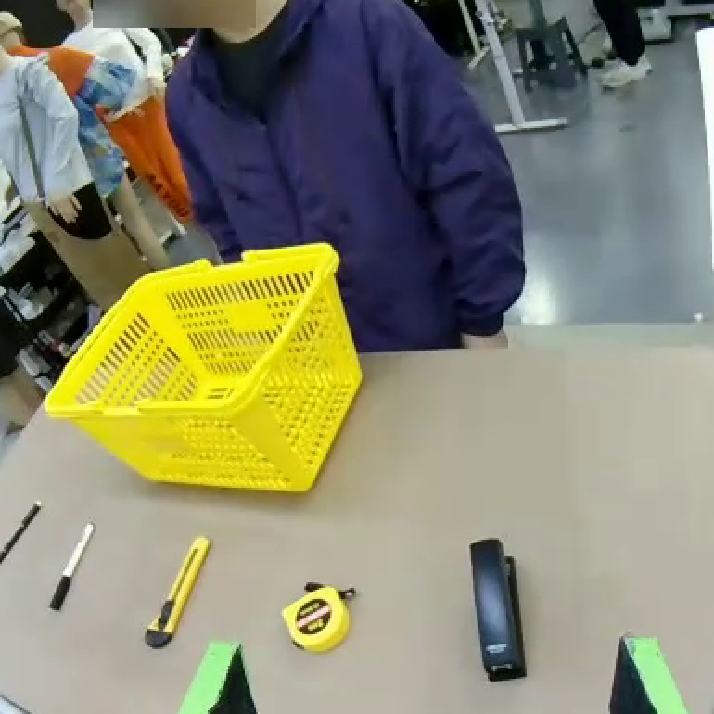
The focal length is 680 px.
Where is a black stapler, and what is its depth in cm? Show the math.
Position in the image: (494, 575)
Edge pixels: (490, 538), (505, 678)
Apparent size = √((505 − 490)² + (678 − 538)²) = 141 px
Actual size ≈ 12.1 cm
Distance from the camera = focal length × actual size / apparent size = 680 × 12.1 / 141 = 58.4 cm
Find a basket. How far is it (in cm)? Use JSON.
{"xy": [206, 418], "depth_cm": 63.5}
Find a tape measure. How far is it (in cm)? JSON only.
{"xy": [318, 618], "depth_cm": 63.4}
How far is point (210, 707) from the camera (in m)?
0.111
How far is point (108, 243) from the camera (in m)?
2.038
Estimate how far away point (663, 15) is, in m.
3.569
